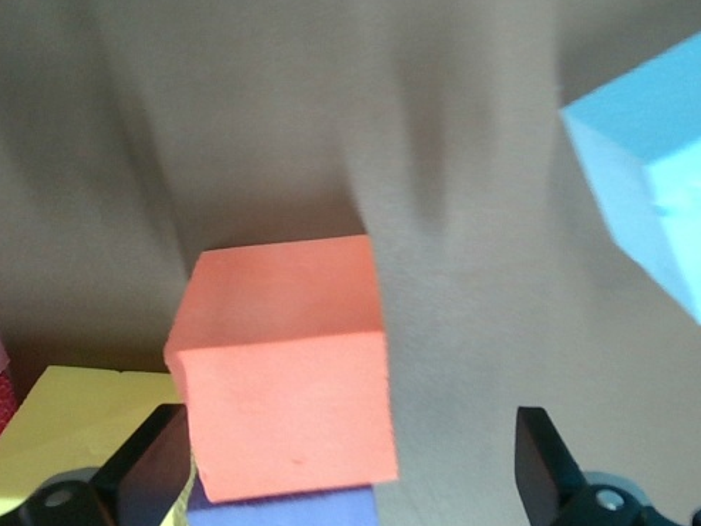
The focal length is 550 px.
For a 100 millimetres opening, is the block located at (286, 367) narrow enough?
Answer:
yes
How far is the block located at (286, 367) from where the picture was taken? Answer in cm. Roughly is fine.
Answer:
roughly 15 centimetres
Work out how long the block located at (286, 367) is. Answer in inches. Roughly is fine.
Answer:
roughly 3 inches
